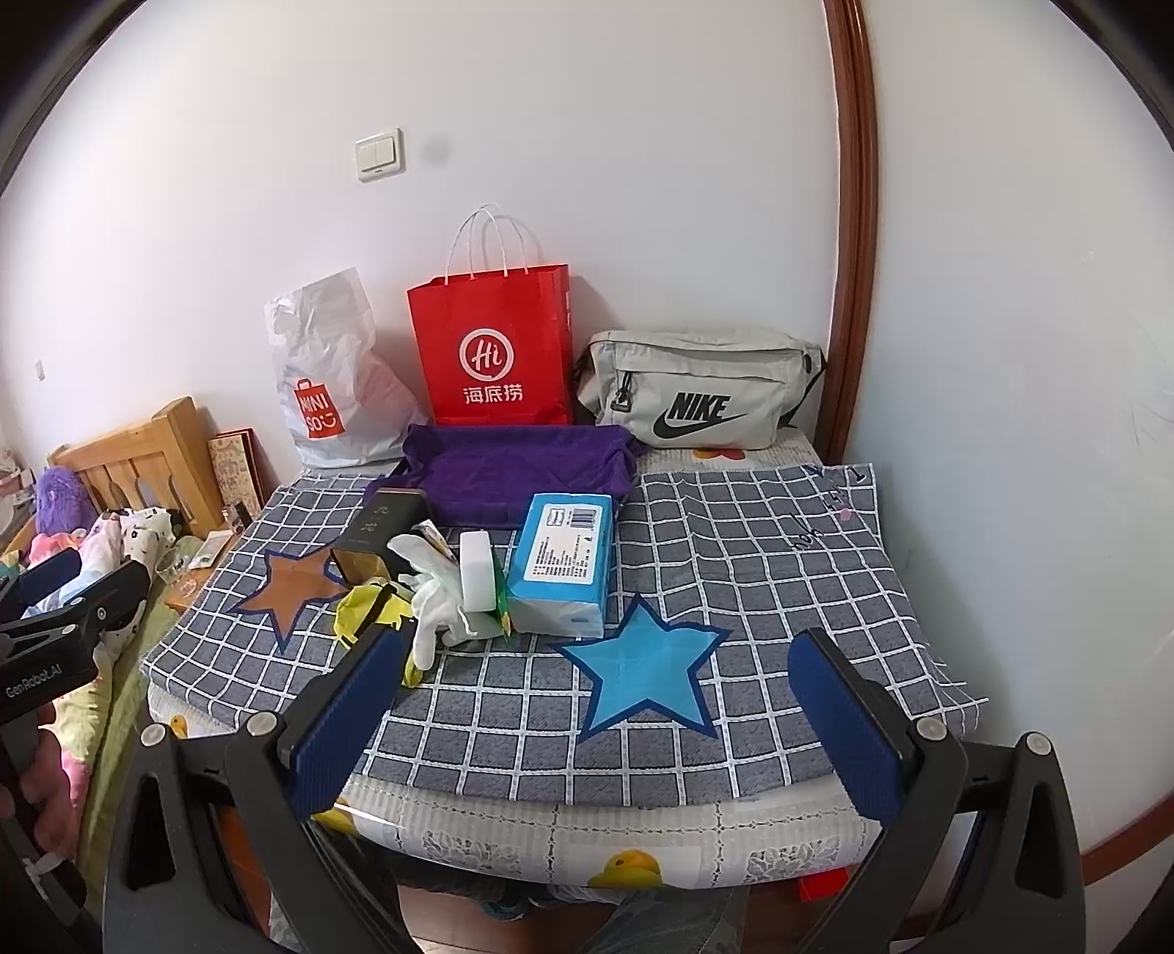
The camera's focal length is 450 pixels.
Prompt: Would denying that the blue tissue pack at pixel (556, 581) is to the left of the brown star at pixel (295, 581) be a mistake?
Response: no

Prompt: Which way does the brown star at pixel (295, 581) slide in the picture if it's pulled away from the blue tissue pack at pixel (556, 581), right or left?
Response: left

